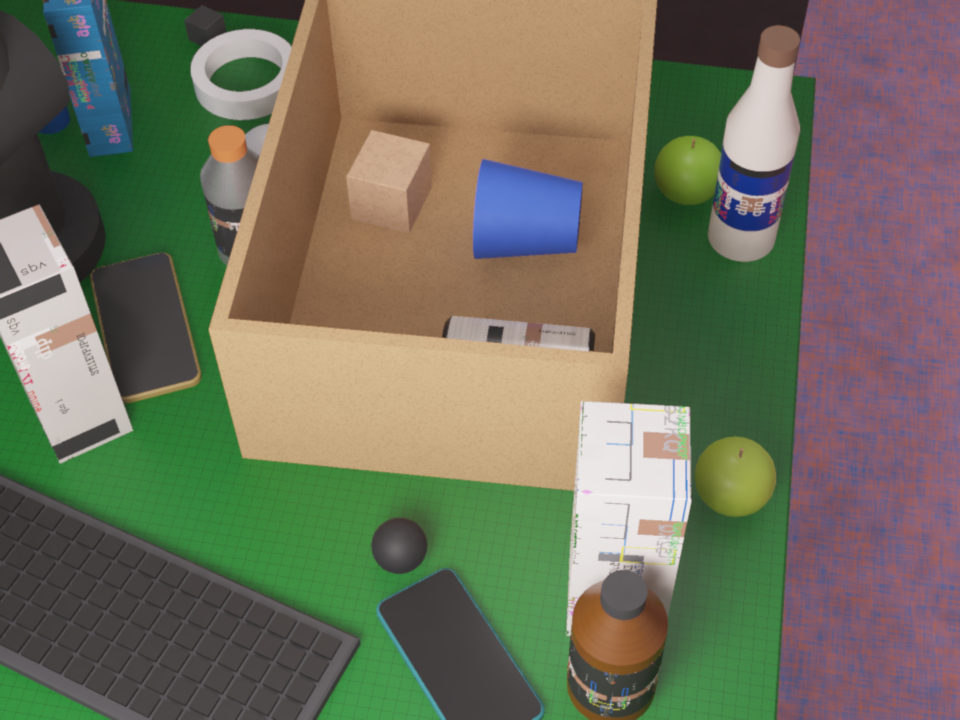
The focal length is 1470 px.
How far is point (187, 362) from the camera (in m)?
1.236
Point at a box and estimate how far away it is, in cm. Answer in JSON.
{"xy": [55, 339], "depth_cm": 108.1}
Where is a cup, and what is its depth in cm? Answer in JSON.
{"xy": [524, 212], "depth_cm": 124.3}
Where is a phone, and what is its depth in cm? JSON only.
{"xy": [456, 652], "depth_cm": 107.6}
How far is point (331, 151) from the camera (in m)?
1.381
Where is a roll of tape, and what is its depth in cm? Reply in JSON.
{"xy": [231, 51], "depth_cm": 146.1}
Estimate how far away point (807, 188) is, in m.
1.357
